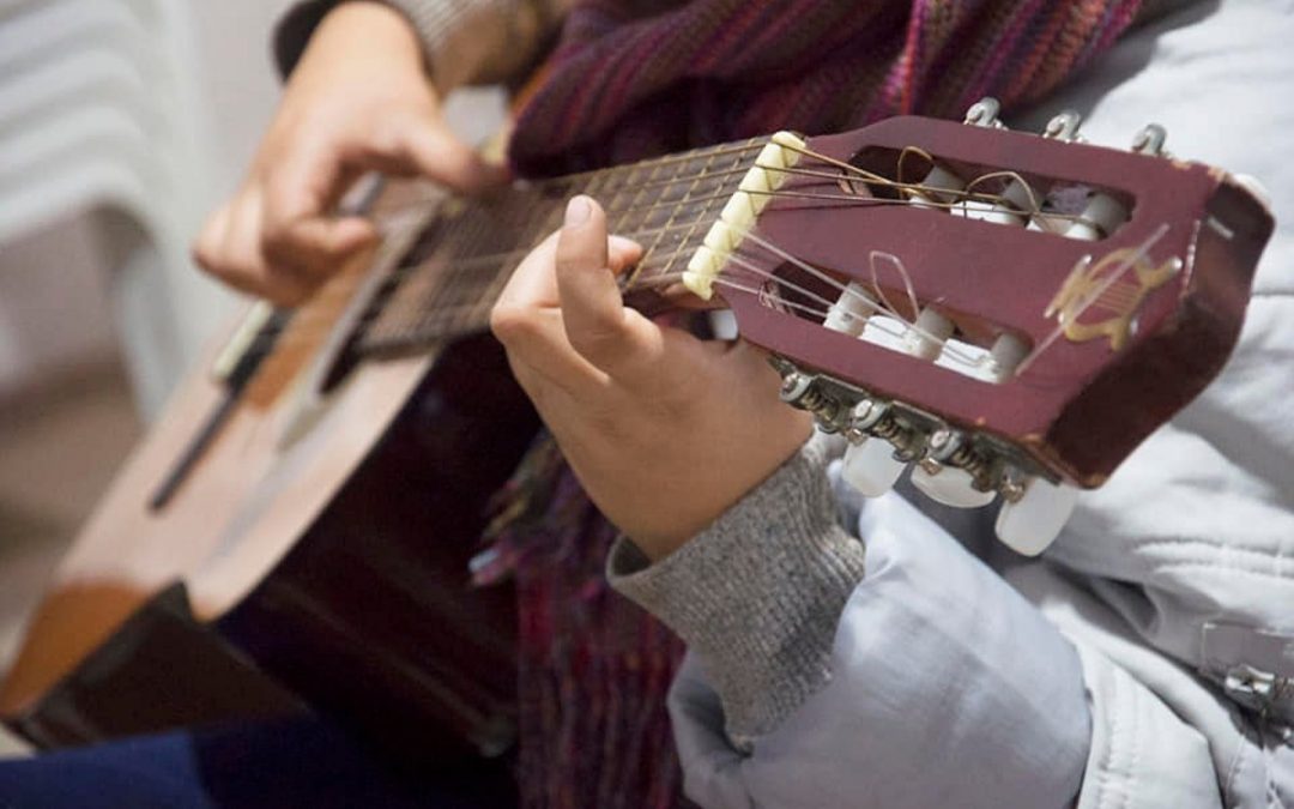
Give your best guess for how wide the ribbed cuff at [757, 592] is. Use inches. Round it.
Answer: A gripper closing on the ribbed cuff at [757, 592] needs an opening of about 4in.
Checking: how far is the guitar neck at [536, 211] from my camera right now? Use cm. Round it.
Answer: The camera is separated from the guitar neck at [536, 211] by 79cm.
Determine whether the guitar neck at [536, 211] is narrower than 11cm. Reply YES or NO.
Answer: YES
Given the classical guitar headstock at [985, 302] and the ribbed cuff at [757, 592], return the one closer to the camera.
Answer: Between the classical guitar headstock at [985, 302] and the ribbed cuff at [757, 592], the one that comes first in depth is the classical guitar headstock.
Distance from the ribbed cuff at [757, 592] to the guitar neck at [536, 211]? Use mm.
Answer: In the real scene, the guitar neck at [536, 211] and the ribbed cuff at [757, 592] are separated by 206mm, point to point.
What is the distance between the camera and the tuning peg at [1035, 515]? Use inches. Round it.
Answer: The distance between the lens and the tuning peg at [1035, 515] is 21in.
